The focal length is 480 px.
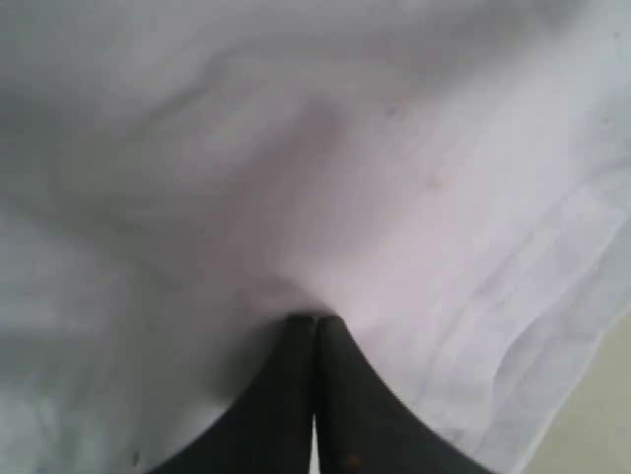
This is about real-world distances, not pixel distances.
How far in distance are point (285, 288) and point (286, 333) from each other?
0.01 metres

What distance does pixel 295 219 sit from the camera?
0.11m

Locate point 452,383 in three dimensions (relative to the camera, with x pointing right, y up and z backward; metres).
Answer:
(0.039, -0.047, -0.140)

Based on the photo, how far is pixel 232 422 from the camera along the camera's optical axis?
7.3 cm

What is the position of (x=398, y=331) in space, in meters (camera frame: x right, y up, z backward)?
(0.023, -0.030, -0.132)

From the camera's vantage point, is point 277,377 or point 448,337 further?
point 448,337

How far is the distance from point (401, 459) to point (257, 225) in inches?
2.35

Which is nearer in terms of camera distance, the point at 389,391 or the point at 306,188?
the point at 389,391

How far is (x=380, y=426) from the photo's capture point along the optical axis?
0.07 m

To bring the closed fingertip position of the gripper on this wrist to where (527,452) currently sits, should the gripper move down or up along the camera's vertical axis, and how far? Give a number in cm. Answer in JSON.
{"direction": "down", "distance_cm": 3.7}

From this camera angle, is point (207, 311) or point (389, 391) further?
point (207, 311)

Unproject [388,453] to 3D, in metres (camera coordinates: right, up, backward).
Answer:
(0.010, -0.031, -0.065)

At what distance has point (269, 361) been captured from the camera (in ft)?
0.30

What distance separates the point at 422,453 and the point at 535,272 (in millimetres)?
90

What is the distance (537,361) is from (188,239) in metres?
0.11

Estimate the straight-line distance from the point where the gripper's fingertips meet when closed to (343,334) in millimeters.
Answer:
18

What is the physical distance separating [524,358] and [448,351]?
0.02m

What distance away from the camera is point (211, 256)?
4.22 inches

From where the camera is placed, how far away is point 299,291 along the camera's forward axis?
0.12 m

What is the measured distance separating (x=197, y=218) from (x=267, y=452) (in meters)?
0.05

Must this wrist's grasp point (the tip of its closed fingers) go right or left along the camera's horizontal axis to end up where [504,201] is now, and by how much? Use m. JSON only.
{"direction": "right", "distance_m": 0.052}

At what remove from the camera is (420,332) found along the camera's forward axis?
13.4 centimetres

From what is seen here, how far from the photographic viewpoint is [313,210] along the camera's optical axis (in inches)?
4.49

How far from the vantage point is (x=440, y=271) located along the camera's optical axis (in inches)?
5.19

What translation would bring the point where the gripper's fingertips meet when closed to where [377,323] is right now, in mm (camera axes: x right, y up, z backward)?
(17, 4, -8)
